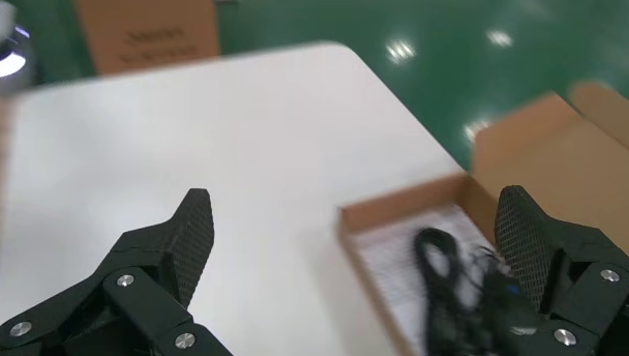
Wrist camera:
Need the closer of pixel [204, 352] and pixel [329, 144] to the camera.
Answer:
Pixel [204, 352]
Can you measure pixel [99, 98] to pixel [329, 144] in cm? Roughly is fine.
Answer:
40cm
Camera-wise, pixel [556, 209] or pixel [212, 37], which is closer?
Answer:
Pixel [556, 209]
